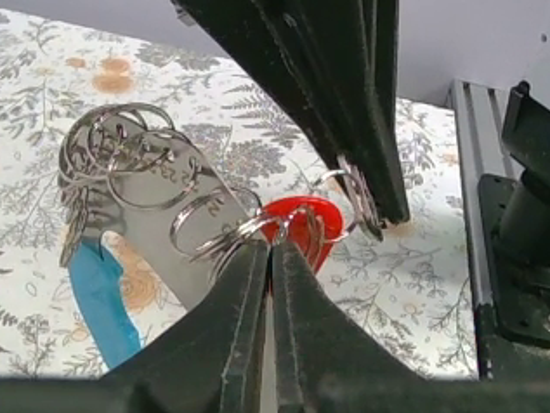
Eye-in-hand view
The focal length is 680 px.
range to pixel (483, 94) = 77.6 cm
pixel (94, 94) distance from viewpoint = 63.9 cm
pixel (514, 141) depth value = 47.1 cm
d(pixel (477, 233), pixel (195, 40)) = 44.0 cm
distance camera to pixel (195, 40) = 82.0 cm
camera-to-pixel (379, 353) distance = 8.8 cm
